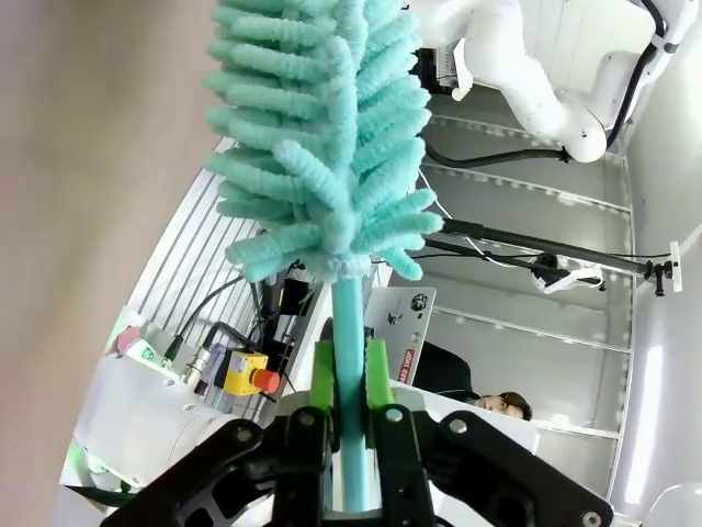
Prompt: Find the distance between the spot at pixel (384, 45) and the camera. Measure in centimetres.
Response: 10.1 cm.

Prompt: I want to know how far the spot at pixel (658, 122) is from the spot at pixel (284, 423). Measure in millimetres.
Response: 4039 mm.

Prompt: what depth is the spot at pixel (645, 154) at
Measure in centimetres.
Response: 290.8 cm.

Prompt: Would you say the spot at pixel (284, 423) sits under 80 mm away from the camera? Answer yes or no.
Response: No.

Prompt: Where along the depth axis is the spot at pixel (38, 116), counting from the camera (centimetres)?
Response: 15.4 cm.

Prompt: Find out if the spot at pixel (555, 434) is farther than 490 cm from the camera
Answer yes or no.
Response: No.

